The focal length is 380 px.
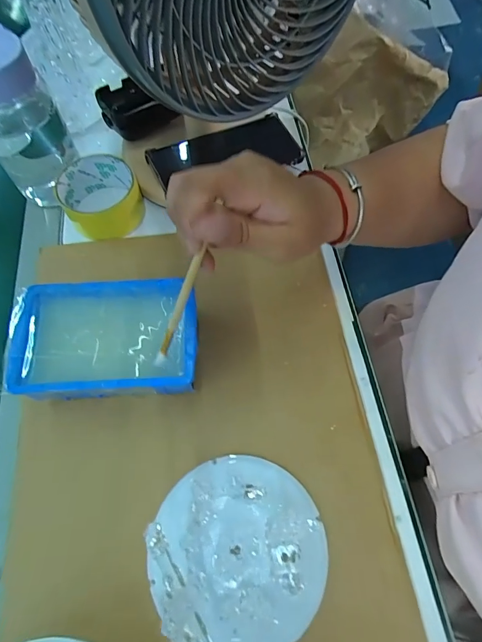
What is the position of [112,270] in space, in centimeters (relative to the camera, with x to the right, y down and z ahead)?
(-14.3, -5.7, 42.5)

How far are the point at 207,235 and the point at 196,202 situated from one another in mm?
20

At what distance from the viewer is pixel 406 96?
917 millimetres

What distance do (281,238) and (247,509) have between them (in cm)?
20.3

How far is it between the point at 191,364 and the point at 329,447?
5.48 inches

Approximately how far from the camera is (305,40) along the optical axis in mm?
302

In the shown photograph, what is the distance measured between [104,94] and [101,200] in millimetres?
114

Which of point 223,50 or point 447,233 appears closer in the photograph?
point 223,50

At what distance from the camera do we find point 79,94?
489mm

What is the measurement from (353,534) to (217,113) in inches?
13.65

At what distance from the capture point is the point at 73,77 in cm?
46.9

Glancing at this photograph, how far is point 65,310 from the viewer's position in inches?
12.93

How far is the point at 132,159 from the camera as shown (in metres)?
0.430

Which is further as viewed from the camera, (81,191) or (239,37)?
(81,191)

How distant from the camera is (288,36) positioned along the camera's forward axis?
0.293m

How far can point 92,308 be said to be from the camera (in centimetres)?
33.1

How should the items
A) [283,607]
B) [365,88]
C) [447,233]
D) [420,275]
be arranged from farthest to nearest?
[365,88] → [420,275] → [447,233] → [283,607]

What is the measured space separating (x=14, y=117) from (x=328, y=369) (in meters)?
0.373

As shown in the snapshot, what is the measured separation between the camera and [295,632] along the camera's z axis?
26.0 cm

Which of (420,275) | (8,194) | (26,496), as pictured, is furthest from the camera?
(420,275)

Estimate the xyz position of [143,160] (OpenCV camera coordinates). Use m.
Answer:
(-0.109, -0.180, 0.425)

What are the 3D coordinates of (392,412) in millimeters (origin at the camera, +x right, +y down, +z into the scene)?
(155, 93, 383)

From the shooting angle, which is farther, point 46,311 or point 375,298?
point 375,298
